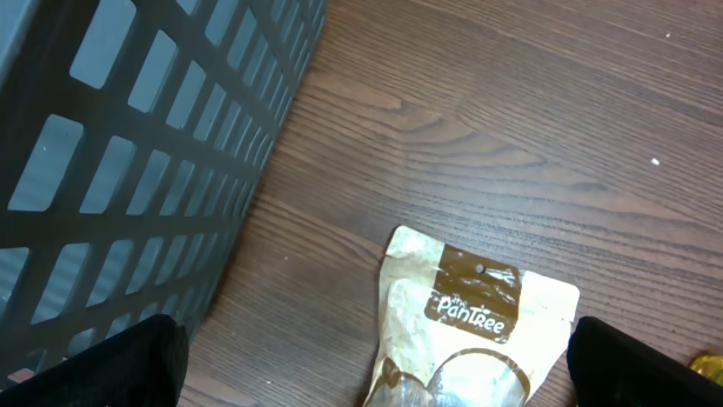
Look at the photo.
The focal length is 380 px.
Where along the depth axis is the dark plastic grid basket at (106,167), counting from the camera, in cm?
12.8

Find the distance between the brown snack pouch at (481,308) and the point at (616,119). (Unit: cm)
19.8

Distance of the point at (714,322) from the lens, in cm?
30.3

Which is closer to where the photo was taken from, the brown snack pouch at (481,308) or the point at (205,173)?
point at (205,173)

Which object, the point at (460,119) or the point at (41,25), has more distance to the camera?
point at (460,119)

